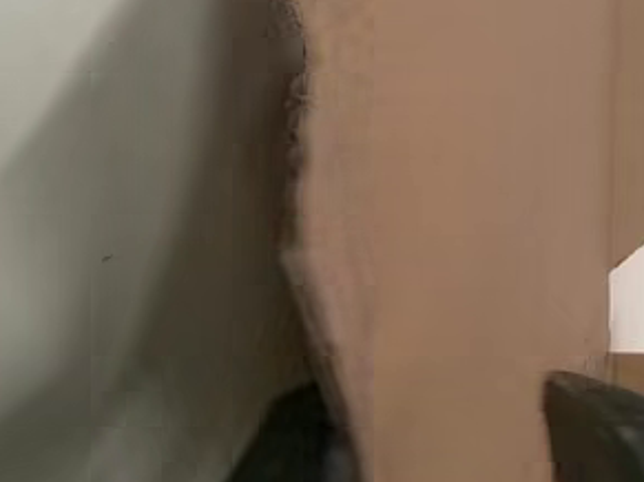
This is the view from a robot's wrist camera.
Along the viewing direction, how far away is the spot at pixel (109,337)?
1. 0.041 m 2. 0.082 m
2
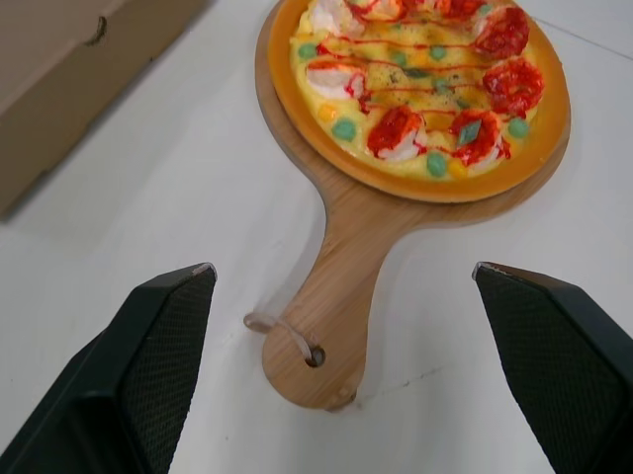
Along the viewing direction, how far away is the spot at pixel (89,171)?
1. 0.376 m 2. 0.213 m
2
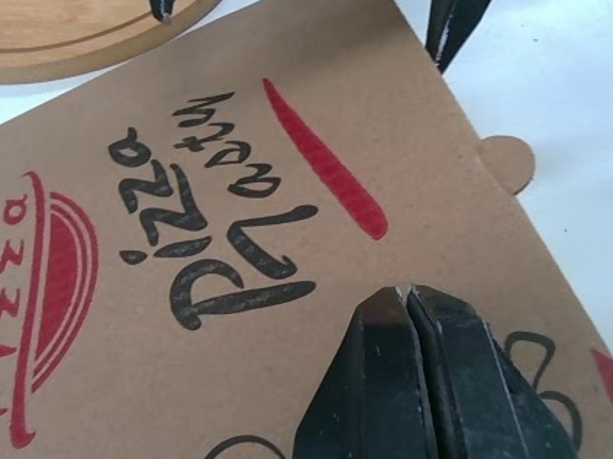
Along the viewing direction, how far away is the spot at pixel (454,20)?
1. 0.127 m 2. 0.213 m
1
